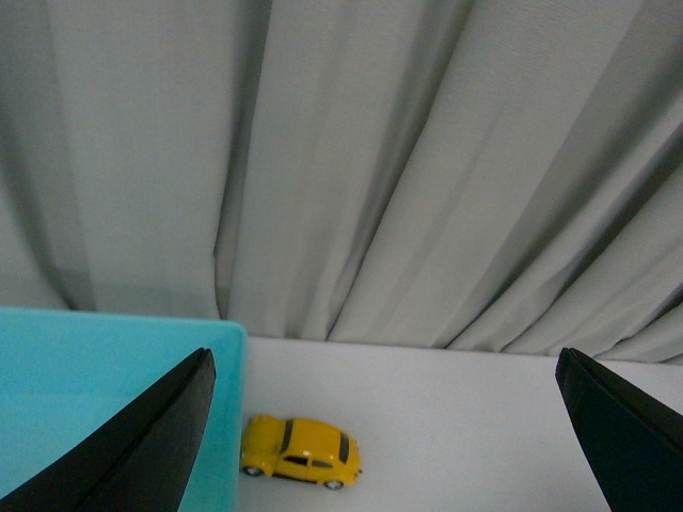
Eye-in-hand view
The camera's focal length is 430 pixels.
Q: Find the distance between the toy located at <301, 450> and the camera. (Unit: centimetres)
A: 34.6 cm
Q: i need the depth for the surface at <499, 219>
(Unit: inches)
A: 14.6 in
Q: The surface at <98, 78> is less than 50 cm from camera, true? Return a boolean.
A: true
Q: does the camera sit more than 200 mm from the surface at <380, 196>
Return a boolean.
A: true
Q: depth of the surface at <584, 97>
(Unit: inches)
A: 11.8 in
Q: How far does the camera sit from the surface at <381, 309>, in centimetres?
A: 45.3 cm
